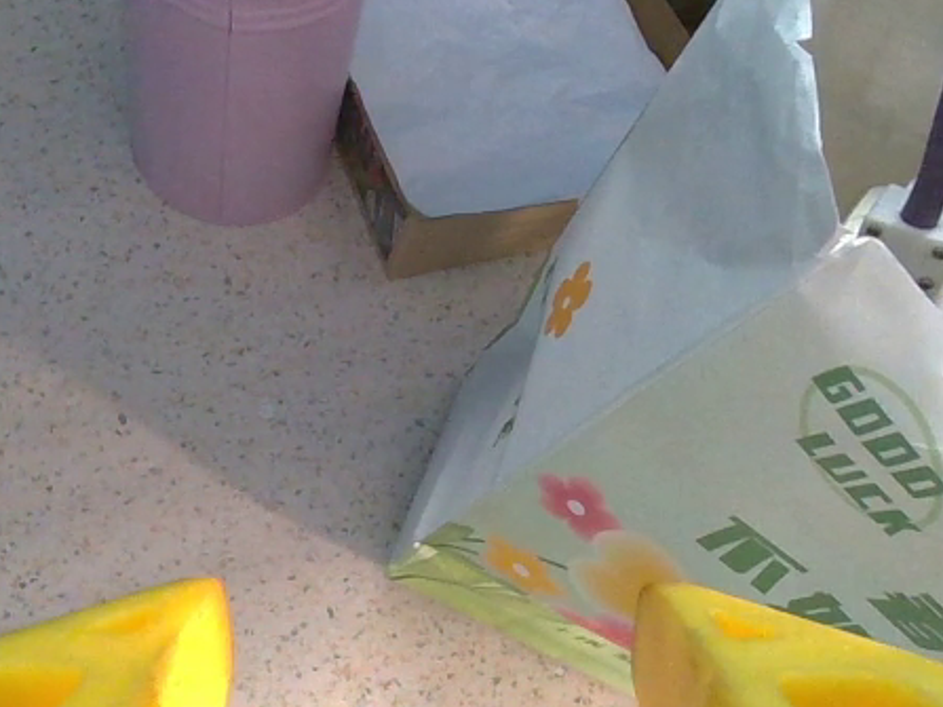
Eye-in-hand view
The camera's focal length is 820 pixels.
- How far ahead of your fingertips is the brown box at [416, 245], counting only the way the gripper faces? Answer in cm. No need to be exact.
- 31 cm.
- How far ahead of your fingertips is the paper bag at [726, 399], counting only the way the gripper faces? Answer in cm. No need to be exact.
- 6 cm.
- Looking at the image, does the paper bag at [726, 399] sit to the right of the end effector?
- Yes.
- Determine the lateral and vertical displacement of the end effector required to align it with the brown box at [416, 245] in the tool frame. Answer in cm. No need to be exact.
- Left: 1 cm; down: 8 cm.
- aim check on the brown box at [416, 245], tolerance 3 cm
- No.
